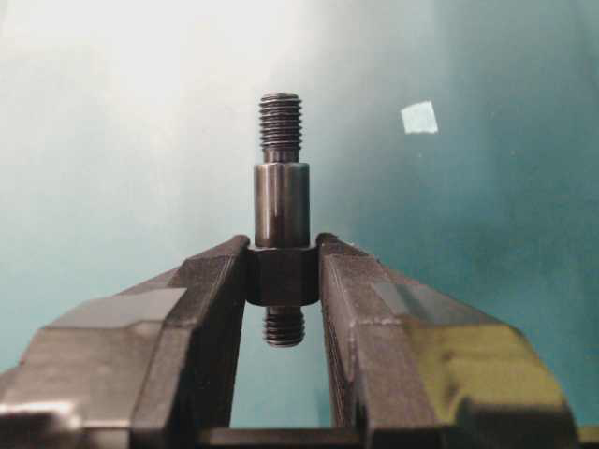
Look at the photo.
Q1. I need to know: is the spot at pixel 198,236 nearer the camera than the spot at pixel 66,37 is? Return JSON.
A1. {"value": true}

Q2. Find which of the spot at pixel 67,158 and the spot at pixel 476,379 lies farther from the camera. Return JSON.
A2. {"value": "spot at pixel 67,158"}

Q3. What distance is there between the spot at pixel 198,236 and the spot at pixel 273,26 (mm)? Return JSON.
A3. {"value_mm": 84}

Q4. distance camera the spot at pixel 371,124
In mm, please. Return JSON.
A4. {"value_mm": 211}

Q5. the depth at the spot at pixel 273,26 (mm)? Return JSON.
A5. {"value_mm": 230}

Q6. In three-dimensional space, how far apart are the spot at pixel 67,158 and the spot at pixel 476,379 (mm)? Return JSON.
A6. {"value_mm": 206}

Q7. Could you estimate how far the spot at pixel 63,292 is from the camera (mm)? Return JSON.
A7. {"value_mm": 223}

